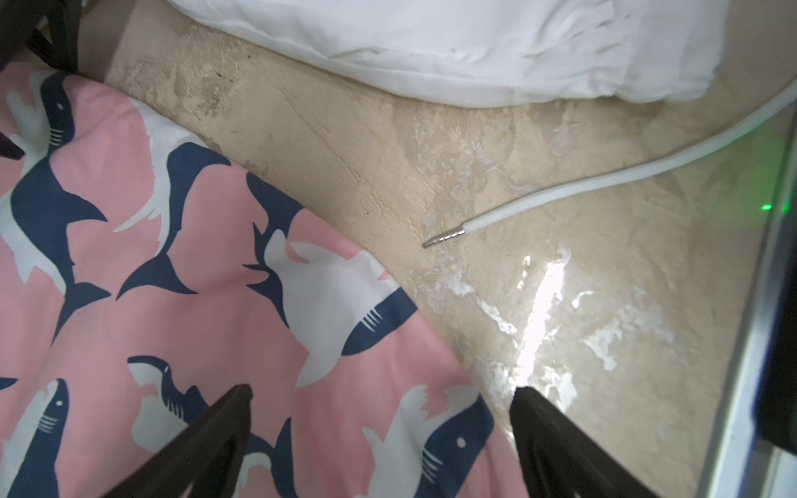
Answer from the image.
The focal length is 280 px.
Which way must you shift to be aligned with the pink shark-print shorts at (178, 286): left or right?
left

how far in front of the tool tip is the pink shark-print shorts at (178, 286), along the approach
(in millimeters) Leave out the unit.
69

